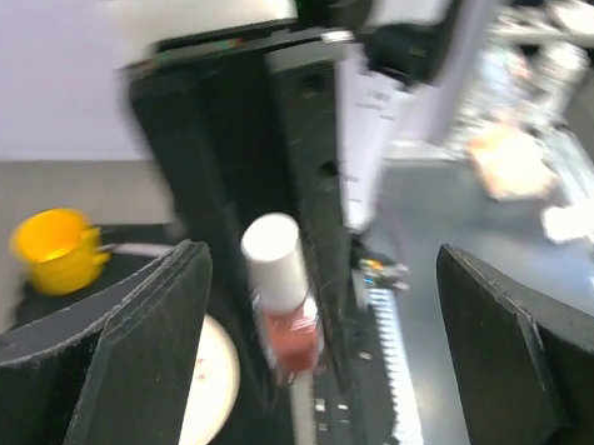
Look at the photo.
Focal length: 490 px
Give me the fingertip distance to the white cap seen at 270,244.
About 1.6 cm straight-line.
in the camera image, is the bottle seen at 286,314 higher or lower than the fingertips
The bottle seen at 286,314 is lower in the camera image.
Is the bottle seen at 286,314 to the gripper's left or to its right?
Left.
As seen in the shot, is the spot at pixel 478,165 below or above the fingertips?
The spot at pixel 478,165 appears above the fingertips in the shot.
